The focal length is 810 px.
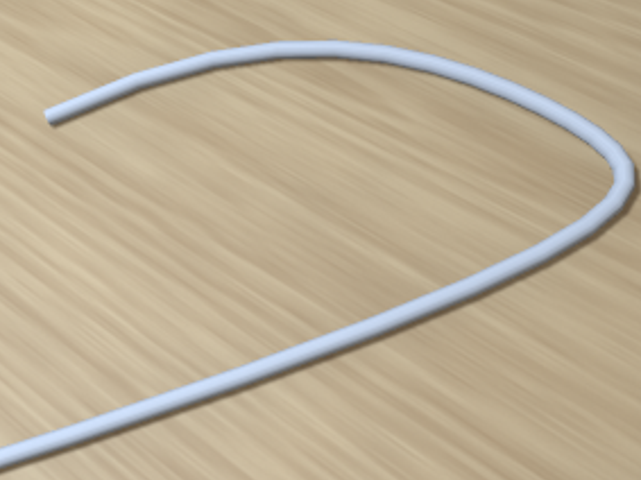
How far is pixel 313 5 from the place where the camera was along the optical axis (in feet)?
0.895

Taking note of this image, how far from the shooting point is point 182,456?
204 mm

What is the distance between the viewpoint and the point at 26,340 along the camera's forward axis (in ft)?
0.727

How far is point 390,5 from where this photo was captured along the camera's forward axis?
0.887 ft

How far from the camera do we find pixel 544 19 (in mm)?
263

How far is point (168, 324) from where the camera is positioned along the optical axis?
0.728 feet

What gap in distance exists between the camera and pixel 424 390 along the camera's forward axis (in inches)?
8.26

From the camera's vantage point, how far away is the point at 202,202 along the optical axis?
9.44 inches
